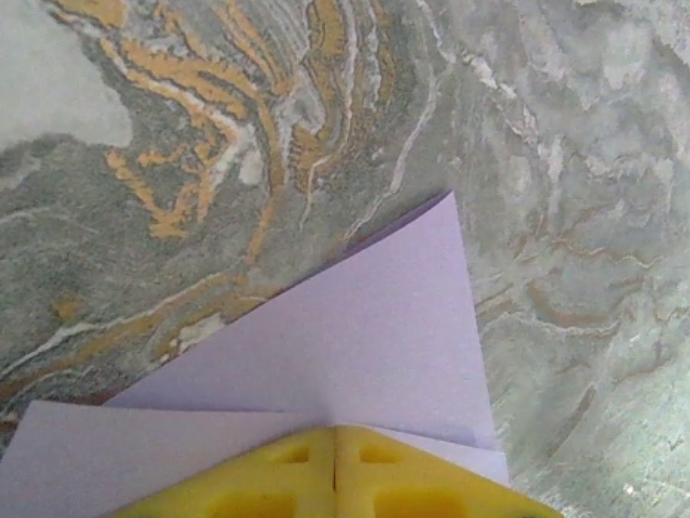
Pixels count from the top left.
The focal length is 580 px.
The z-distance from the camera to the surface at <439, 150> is 0.100 m.
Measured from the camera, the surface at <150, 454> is 0.070 m away.
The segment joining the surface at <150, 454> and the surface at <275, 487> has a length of 0.016 m.
